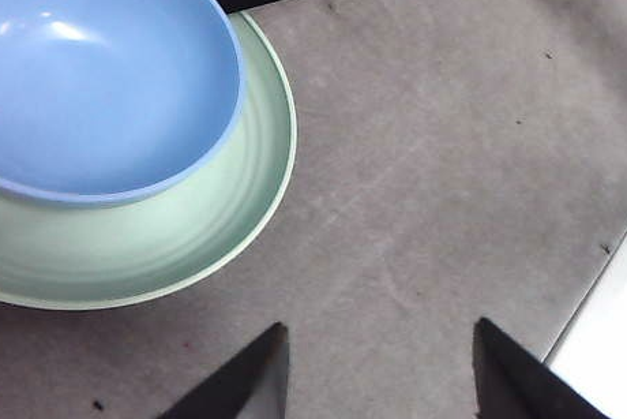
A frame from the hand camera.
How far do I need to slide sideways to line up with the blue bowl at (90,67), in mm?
144 millimeters left to line up with the blue bowl at (90,67).
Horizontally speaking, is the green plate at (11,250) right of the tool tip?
No
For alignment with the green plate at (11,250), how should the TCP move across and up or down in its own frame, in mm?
Aligning the claw with the green plate at (11,250) in the gripper frame takes 156 millimeters left and 43 millimeters down.
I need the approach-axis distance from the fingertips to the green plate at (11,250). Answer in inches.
5.1 inches forward.
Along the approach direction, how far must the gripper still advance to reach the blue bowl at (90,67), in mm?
201 millimeters forward.
